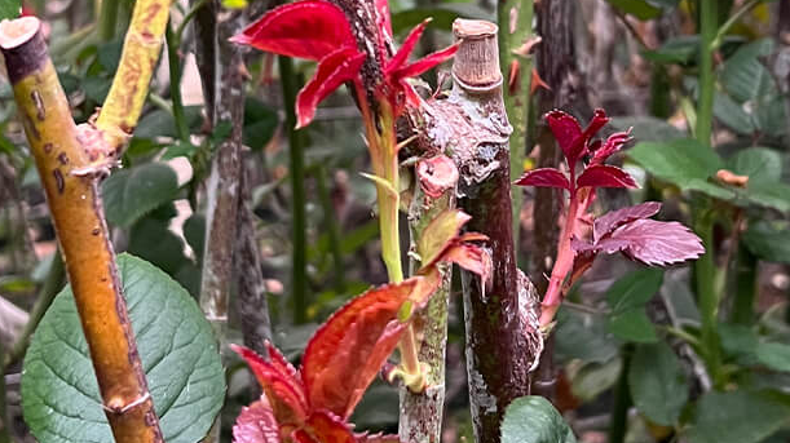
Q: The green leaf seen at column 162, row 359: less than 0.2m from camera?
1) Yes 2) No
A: 2)
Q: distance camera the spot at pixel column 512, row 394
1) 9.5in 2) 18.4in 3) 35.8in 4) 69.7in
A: 2)
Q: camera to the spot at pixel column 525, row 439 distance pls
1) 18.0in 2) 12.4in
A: 1)
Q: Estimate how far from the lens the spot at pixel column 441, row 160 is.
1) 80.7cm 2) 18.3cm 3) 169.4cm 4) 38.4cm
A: 4)
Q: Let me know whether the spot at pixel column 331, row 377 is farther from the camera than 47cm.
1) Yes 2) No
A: 2)
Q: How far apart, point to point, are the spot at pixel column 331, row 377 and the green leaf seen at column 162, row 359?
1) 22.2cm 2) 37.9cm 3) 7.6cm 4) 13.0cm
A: 4)
